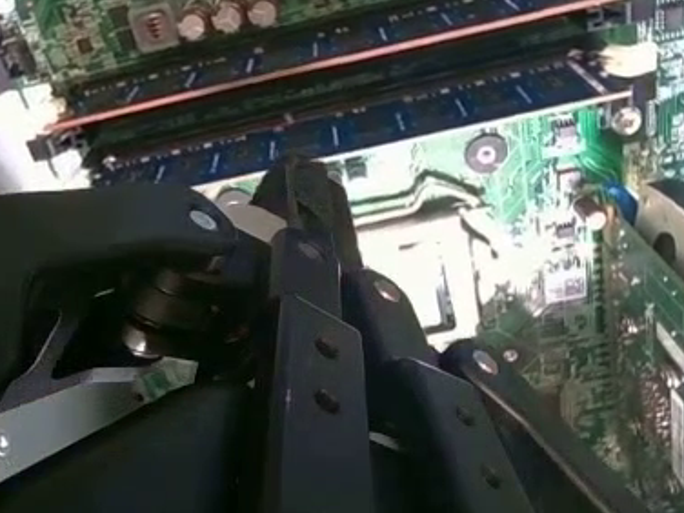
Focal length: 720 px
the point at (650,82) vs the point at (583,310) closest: the point at (650,82)
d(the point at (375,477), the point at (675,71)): 163mm
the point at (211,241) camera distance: 105mm
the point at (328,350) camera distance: 92mm
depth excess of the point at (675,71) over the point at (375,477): 115mm
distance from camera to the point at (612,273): 219mm
